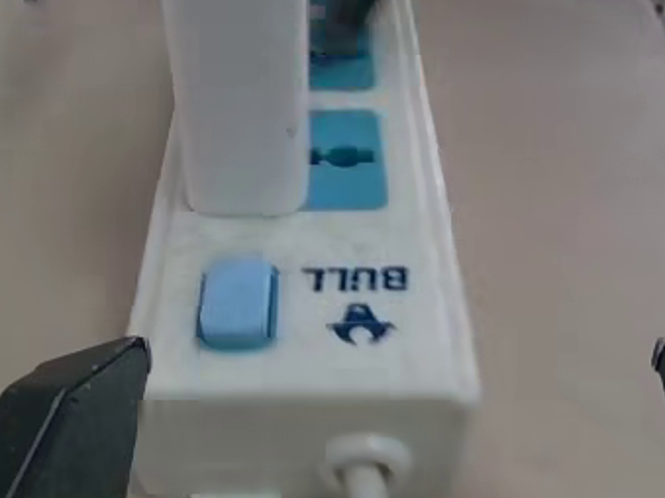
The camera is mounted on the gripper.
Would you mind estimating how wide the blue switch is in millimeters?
Side to side, the width of the blue switch is about 13 mm.
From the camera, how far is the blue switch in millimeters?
In this image, the depth of the blue switch is roughly 125 mm.
